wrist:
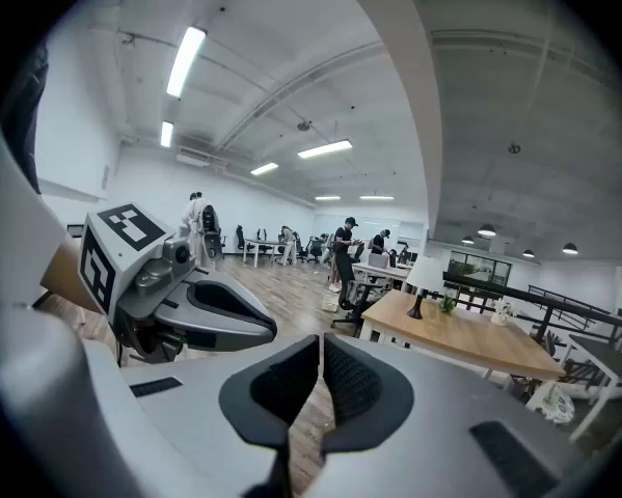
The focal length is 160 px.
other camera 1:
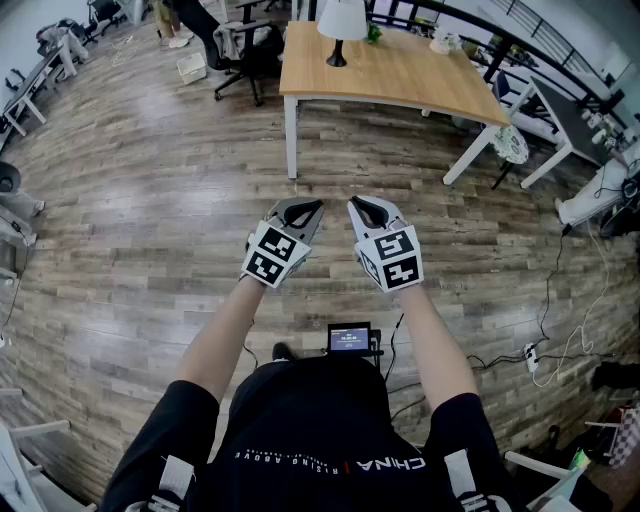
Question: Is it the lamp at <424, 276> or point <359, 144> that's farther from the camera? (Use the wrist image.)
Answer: point <359, 144>

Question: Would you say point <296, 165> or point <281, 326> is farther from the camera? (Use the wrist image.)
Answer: point <296, 165>

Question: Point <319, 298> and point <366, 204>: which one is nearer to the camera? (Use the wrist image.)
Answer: point <319, 298>

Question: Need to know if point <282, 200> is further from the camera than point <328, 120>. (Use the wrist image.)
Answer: Yes.

